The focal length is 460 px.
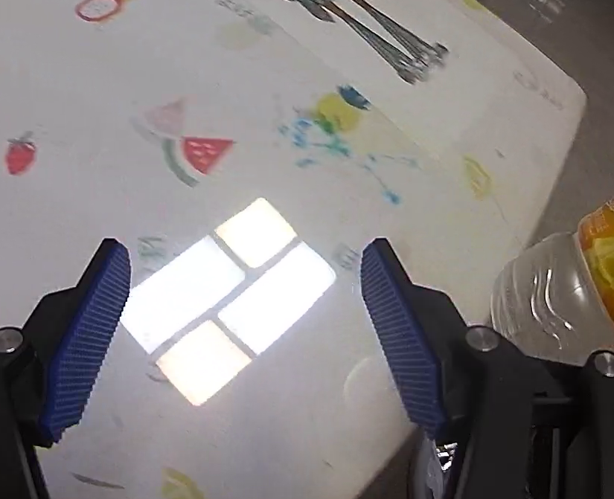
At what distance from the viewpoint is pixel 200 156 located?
0.275m

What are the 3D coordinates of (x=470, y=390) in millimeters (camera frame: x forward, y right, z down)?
(78, 30, 27)

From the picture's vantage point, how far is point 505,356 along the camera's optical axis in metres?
0.081

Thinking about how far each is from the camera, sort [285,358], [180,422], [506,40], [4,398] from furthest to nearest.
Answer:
1. [506,40]
2. [285,358]
3. [180,422]
4. [4,398]

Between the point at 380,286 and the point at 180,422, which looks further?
the point at 180,422

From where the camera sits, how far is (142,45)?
300 millimetres

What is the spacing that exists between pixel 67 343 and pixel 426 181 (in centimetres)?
27.9

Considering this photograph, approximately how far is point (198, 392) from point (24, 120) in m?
0.201

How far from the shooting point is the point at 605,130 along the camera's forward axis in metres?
1.227

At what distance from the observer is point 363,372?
247 millimetres

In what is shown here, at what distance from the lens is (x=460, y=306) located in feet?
0.922

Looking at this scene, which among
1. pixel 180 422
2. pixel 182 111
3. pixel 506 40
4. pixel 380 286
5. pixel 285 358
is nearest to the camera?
pixel 380 286

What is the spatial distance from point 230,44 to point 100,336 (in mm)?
288

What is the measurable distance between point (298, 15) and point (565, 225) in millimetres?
901

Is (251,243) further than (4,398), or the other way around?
(251,243)

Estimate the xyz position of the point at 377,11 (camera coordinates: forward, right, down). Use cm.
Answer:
(39.2, 7.3, -22.1)

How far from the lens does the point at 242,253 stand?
0.844ft

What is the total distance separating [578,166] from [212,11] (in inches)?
44.45

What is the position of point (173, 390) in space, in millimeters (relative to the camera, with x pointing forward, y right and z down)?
(216, -64, 73)

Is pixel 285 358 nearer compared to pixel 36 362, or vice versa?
pixel 36 362

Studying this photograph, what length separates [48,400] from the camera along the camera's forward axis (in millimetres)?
67

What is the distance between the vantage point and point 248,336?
239 mm

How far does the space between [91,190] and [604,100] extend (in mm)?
1657
